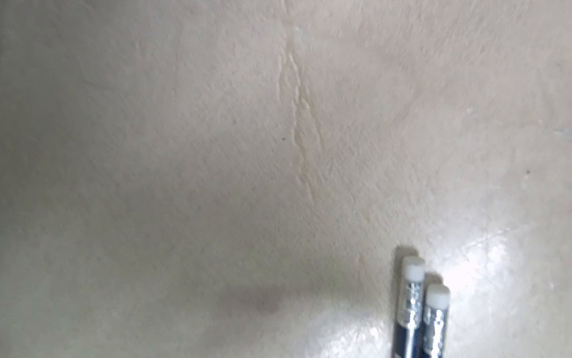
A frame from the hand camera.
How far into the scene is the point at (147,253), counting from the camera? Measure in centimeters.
11.0 cm

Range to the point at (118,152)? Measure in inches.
4.2 in

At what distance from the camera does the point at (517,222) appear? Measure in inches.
3.6 in

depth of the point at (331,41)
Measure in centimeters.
9.2 cm

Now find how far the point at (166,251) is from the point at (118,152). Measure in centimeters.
2.8 cm

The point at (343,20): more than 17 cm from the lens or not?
no

